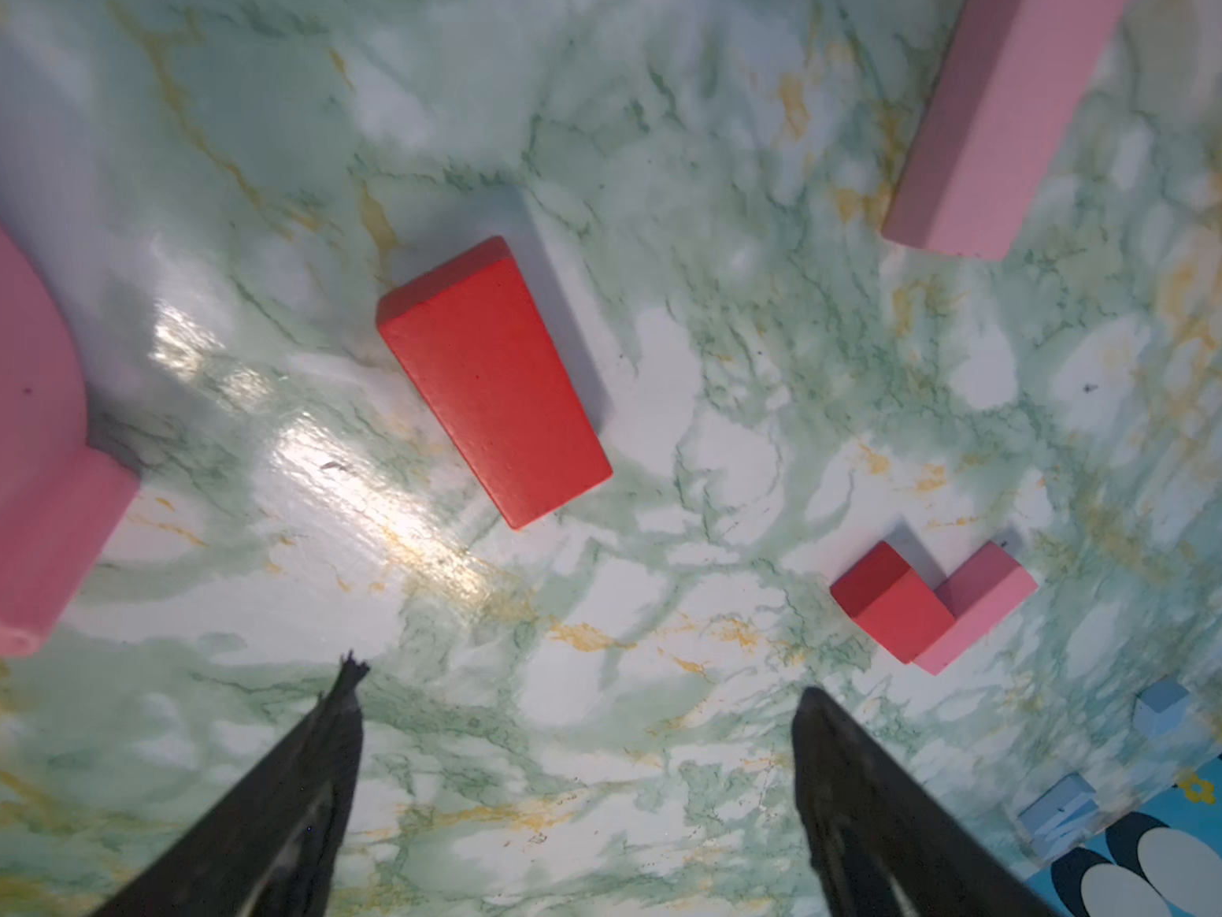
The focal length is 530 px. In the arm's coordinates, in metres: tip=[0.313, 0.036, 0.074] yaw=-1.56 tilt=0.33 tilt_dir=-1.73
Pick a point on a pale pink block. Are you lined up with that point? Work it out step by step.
Pale pink block: at (1039, 19)
Spot straight below the gripper: (507, 533)
Offset right in the picture: about 0.121 m
Offset up in the picture: about 0.104 m
Picture right, in the arm's axes = (cos(yaw), sin(yaw)) = (cos(-1.56), sin(-1.56)) = (0.011, -1.000)
Picture up, in the arm's axes = (-sin(yaw), cos(yaw)) = (1.000, 0.011)
Move = offset right * picture right + offset up * picture up = 0.121 * (0.011, -1.000) + 0.104 * (1.000, 0.011) = (0.105, -0.120) m
New position = tip + move = (0.313, 0.036) + (0.105, -0.120) = (0.418, -0.084) m
Length of the move = sqrt(0.105^2 + (-0.120)^2) = 0.159 m
Lined up (within 0.02 m)? 0.159 >= 0.02, so no
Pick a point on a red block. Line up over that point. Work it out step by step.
Red block: at (461, 328)
Spot straight below the gripper: (507, 533)
Offset right in the picture: about -0.005 m
Offset up in the picture: about 0.053 m
Picture right, in the arm's axes = (cos(yaw), sin(yaw)) = (cos(-1.56), sin(-1.56)) = (0.011, -1.000)
Picture up, in the arm's axes = (-sin(yaw), cos(yaw)) = (1.000, 0.011)
Move = offset right * picture right + offset up * picture up = -0.005 * (0.011, -1.000) + 0.053 * (1.000, 0.011) = (0.053, 0.006) m
New position = tip + move = (0.313, 0.036) + (0.053, 0.006) = (0.366, 0.042) m
Length of the move = sqrt(0.053^2 + 0.006^2) = 0.053 m
Lined up to begin with (within 0.02 m)? 0.053 >= 0.02, so no
